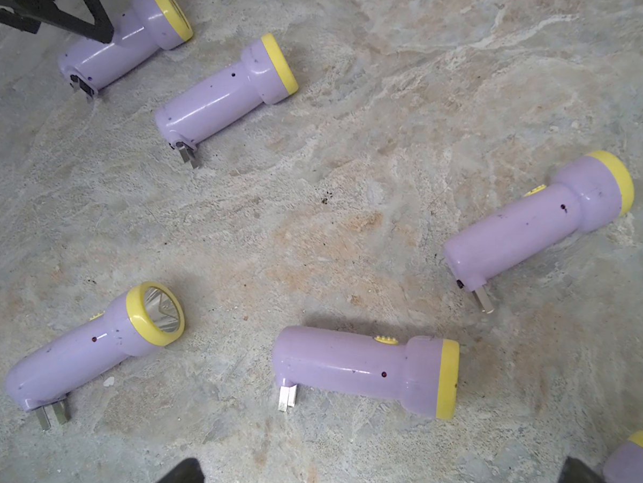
How much approach distance remains between the fingertips and the purple flashlight at [257, 80]? Reply in plain English.

Measured along the approach axis, the fingertips are short of the purple flashlight at [257, 80] by 279 mm.

To aim at the lilac flashlight at [585, 197], where should the TCP go, across and up or down? Reply in plain English.

To line the gripper up with the lilac flashlight at [585, 197], it should move 135 mm to the right and 22 mm up.

Is the purple flashlight at [257, 80] leftward or rightward of the gripper? Reply in plain English.

To bring the tool in line with the purple flashlight at [257, 80], nudge it left.

How far must you still advance to be level with the lilac flashlight at [585, 197]? Reply in plain English.

Ignoring sideways offset, the lilac flashlight at [585, 197] is ahead of the fingertips along the approach axis by 167 mm.

Operator here: in the gripper camera, should I jog up or down to aim at the purple flashlight at [257, 80]? Reply in plain English.

Going by the hand-eye camera, the hand must shift toward the purple flashlight at [257, 80] up.

